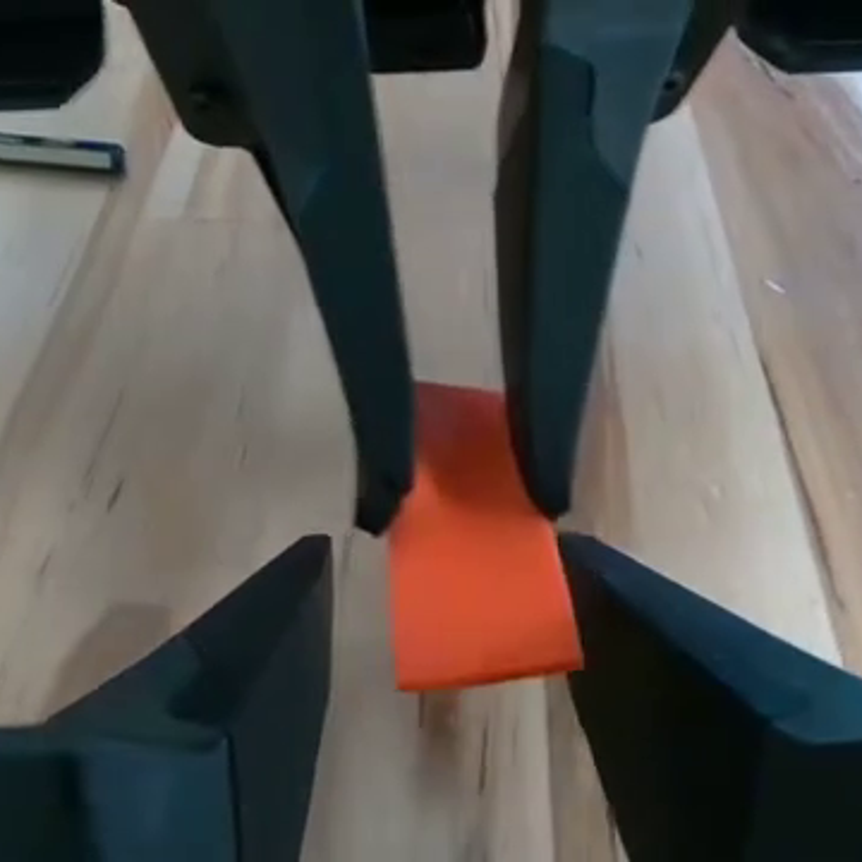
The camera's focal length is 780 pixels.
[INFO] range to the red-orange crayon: 9cm
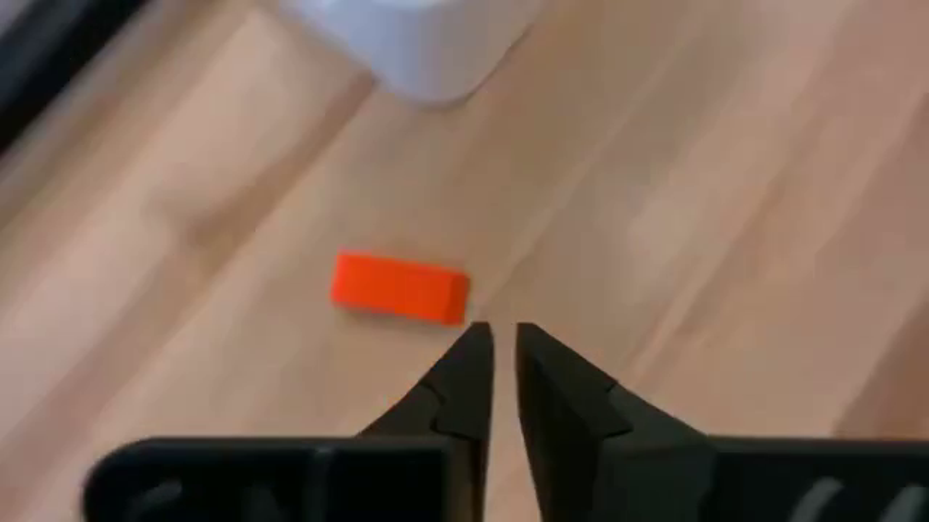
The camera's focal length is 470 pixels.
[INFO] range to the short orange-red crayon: 18cm
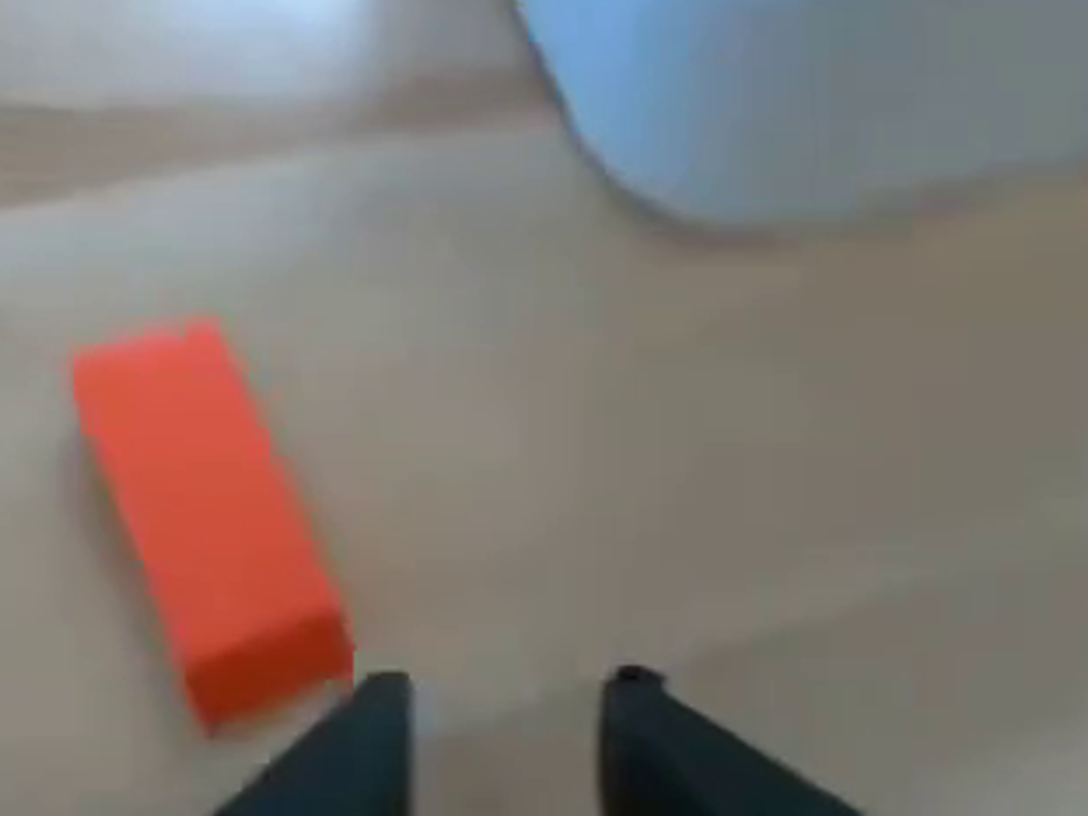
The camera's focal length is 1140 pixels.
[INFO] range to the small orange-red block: 13cm
